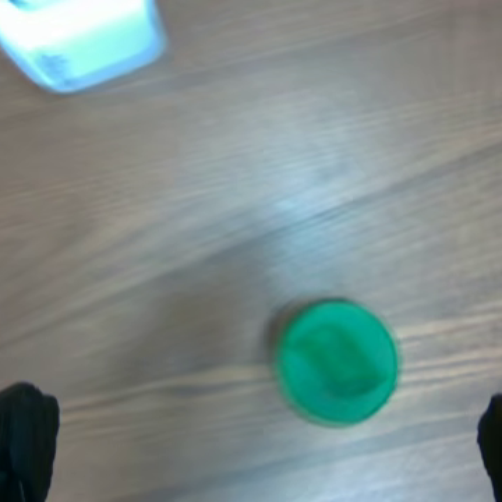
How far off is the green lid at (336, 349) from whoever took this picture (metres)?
0.239
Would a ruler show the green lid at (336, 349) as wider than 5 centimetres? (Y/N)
Y
